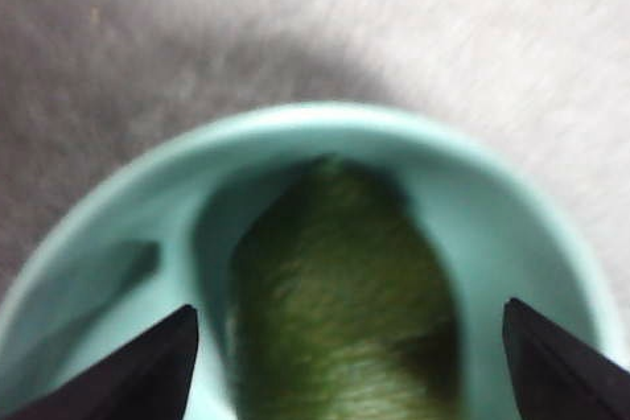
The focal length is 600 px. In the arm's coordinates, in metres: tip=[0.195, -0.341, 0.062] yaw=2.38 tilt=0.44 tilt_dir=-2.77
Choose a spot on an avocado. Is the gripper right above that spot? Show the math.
Avocado: at (344, 348)
Spot straight below the gripper: (358, 319)
Error right in the image: about -0.004 m
Error up in the image: about -0.004 m
Image right, in the arm's axes = (cos(yaw), sin(yaw)) = (cos(2.38), sin(2.38)) = (-0.724, 0.690)
Image up, in the arm's axes = (-sin(yaw), cos(yaw)) = (-0.690, -0.724)
Move = error right * image right + error up * image up = -0.004 * (-0.724, 0.690) + (-0.004) * (-0.690, -0.724) = (0.006, 0.000) m
Target = tip + move = (0.195, -0.341) + (0.006, 0.000) = (0.201, -0.341) m
Distance to move = sqrt(0.006^2 + 0.000^2) = 0.006 m
Lined up (within 0.02 m)? 0.006 < 0.02, so yes
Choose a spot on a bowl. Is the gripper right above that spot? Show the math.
Bowl: at (515, 201)
Spot straight below the gripper: (358, 319)
Error right in the image: about 0.032 m
Error up in the image: about 0.024 m
Image right, in the arm's axes = (cos(yaw), sin(yaw)) = (cos(2.38), sin(2.38)) = (-0.724, 0.690)
Image up, in the arm's axes = (-sin(yaw), cos(yaw)) = (-0.690, -0.724)
Move = error right * image right + error up * image up = 0.032 * (-0.724, 0.690) + 0.024 * (-0.690, -0.724) = (-0.040, 0.005) m
Target = tip + move = (0.195, -0.341) + (-0.040, 0.005) = (0.155, -0.336) m
Distance to move = sqrt((-0.040)^2 + 0.005^2) = 0.040 m
Lined up (within 0.02 m)? 0.040 >= 0.02, so no
